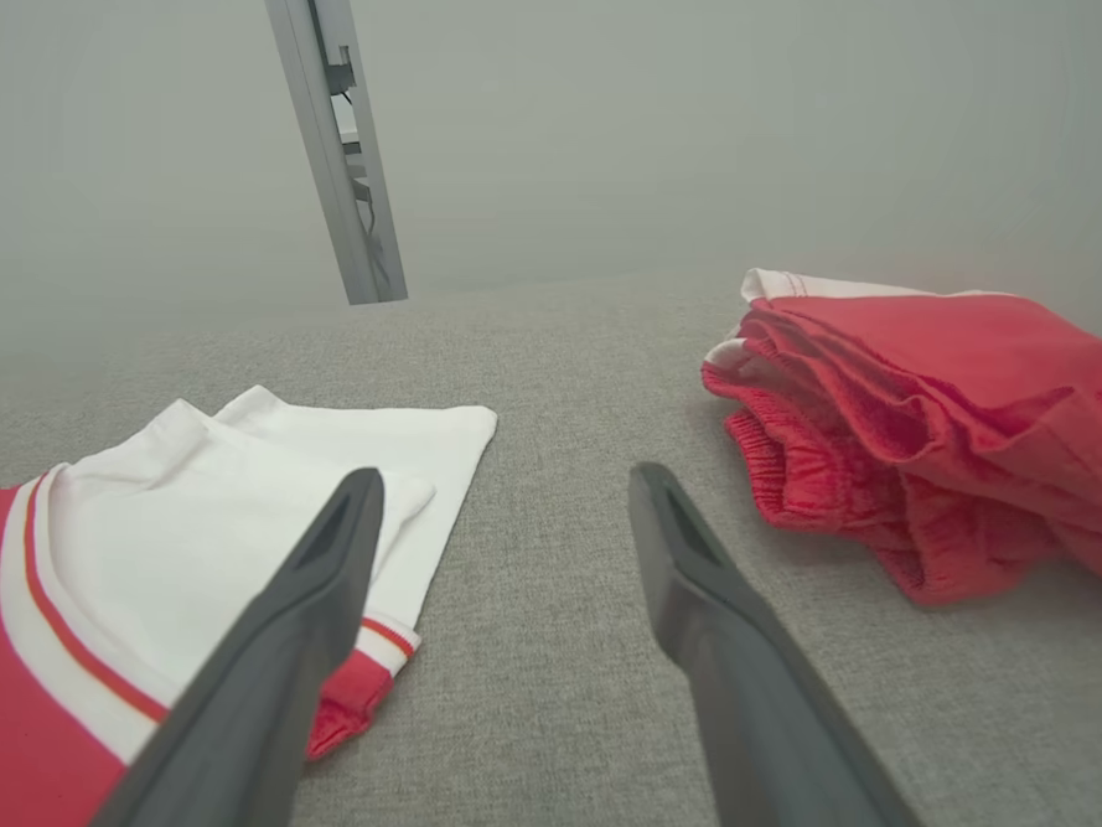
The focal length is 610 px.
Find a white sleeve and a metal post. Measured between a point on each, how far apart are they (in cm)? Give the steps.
White sleeve: pixel (263, 505), depth ≈ 21.9 cm
Metal post: pixel (324, 119), depth ≈ 60.0 cm
Gap across the image ≈ 34.2 cm
Depth gap = 60.0 − 21.9 = 38.1 cm
Total distance = √(gap across the image² + depth gap²) = √(34.2² + 38.1²) = 51.2 cm
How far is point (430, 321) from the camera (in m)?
0.364
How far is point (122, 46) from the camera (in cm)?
55.0
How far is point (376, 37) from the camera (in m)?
0.560
